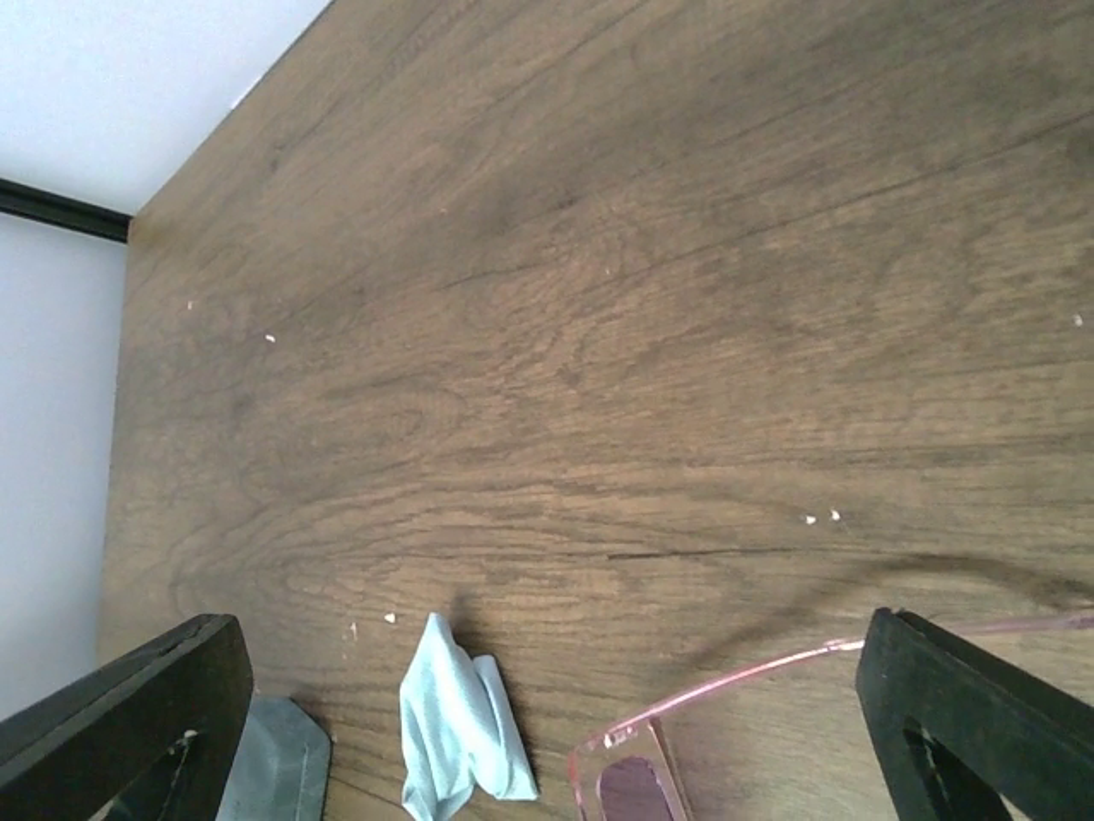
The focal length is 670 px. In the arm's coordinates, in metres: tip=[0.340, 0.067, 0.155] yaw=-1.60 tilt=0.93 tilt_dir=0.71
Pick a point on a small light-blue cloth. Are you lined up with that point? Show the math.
Small light-blue cloth: pixel (462, 739)
Where the gripper would land if lowered vertically: (872, 596)
Error right in the image ~ -0.175 m
Error up in the image ~ -0.070 m
Image right, in the arm's axes = (cos(yaw), sin(yaw)) = (cos(-1.60), sin(-1.60)) = (-0.029, -1.000)
Image up, in the arm's axes = (-sin(yaw), cos(yaw)) = (1.000, -0.029)
Move = error right * image right + error up * image up = -0.175 * (-0.029, -1.000) + (-0.070) * (1.000, -0.029) = (-0.065, 0.177) m
New position = tip + move = (0.340, 0.067) + (-0.065, 0.177) = (0.275, 0.244) m
Distance to move = sqrt((-0.065)**2 + 0.177**2) = 0.189 m
Lined up (within 0.02 m)? 0.189 >= 0.02, so no
